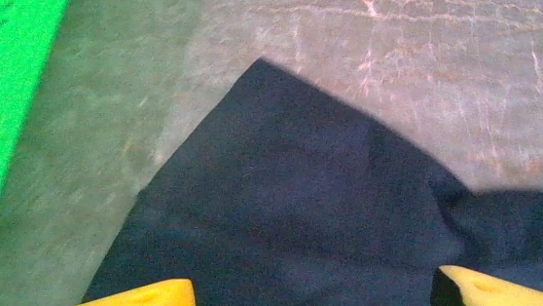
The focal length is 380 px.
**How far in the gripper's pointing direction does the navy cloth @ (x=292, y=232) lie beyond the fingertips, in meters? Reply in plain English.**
Ignoring sideways offset, the navy cloth @ (x=292, y=232) is ahead of the fingertips along the gripper's axis by 0.095 m.

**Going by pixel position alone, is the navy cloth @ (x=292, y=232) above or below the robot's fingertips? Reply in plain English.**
In the frame, the navy cloth @ (x=292, y=232) is above the robot's fingertips.

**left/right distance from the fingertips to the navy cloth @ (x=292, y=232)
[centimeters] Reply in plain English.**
The lateral move that lines the hand up with the navy cloth @ (x=292, y=232) is 1.0 cm to the left.

